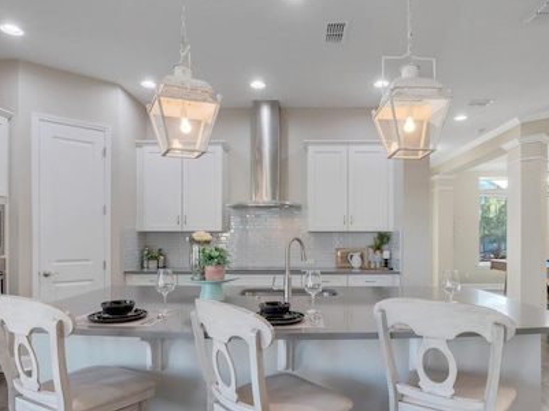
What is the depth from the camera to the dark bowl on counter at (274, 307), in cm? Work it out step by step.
Opposite edges: (259, 308), (290, 306)
Physical size across the line of sight ≈ 14.3 cm
Size in pixels = √((290 − 259)² + (308 − 306)²) = 31 px
Focal length ≈ 420 px
Depth = focal length × physical size / size in pixels = 420 × 14.3 / 31 = 193.7 cm
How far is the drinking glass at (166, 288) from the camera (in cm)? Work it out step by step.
Opposite edges: (167, 268), (164, 316)
Physical size across the line of sight ≈ 24.5 cm
Size in pixels = √((167 − 164)² + (316 − 268)²) = 48 px
Depth = focal length × physical size / size in pixels = 420 × 24.5 / 48 = 214.4 cm
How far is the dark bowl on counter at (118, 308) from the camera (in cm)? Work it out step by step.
Opposite edges: (101, 308), (134, 307)
Physical size across the line of sight ≈ 15.3 cm
Size in pixels = √((134 − 101)² + (308 − 307)²) = 33 px
Depth = focal length × physical size / size in pixels = 420 × 15.3 / 33 = 194.7 cm
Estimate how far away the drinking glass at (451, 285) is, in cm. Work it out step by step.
Opposite edges: (452, 270), (452, 302)
Physical size across the line of sight ≈ 17.0 cm
Size in pixels = 302 − 270 = 32 px
Depth = focal length × physical size / size in pixels = 420 × 17.0 / 32 = 223.1 cm
